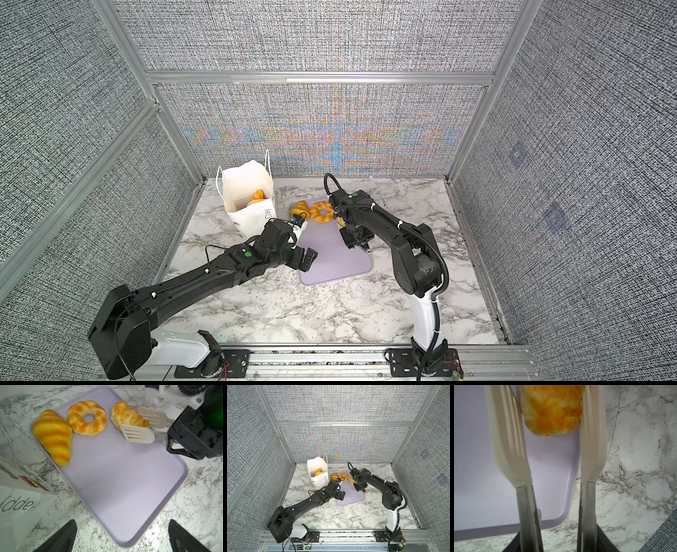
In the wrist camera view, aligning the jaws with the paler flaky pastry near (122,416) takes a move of 0.006m to the right and 0.097m up.
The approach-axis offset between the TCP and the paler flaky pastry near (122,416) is 0.222m.
